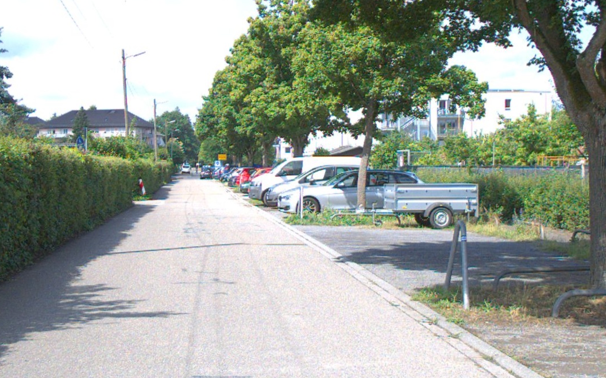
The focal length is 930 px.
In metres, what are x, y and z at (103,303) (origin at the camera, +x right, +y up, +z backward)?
(-2.17, -1.20, -9.97)

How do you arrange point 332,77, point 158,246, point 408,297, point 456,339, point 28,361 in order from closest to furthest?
point 28,361
point 456,339
point 408,297
point 158,246
point 332,77

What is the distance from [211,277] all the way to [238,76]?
27463 mm

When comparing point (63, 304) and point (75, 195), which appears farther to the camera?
point (75, 195)

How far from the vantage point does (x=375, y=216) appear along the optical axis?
79.4 ft

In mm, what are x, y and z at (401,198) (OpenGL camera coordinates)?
(2416, -210, -23424)

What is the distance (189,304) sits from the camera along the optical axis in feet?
33.4

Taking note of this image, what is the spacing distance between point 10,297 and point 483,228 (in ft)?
46.8

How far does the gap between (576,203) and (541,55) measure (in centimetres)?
1245

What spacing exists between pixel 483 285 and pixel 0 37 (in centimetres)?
6650

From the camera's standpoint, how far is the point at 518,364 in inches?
288

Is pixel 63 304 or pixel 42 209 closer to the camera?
pixel 63 304

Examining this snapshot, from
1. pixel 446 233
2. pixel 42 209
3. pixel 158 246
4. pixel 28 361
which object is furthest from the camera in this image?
pixel 446 233

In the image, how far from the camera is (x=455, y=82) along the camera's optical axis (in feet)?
80.1

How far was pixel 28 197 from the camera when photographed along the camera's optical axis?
564 inches

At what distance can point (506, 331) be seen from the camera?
9028mm

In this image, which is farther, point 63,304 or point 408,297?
point 408,297

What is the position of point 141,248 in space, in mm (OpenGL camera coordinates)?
(-2867, -1015, -16295)

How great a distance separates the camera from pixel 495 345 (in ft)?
26.7

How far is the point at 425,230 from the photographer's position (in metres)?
22.6

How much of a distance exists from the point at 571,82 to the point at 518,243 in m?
8.61

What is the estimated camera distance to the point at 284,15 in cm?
3992

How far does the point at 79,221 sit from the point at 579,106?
11563 millimetres
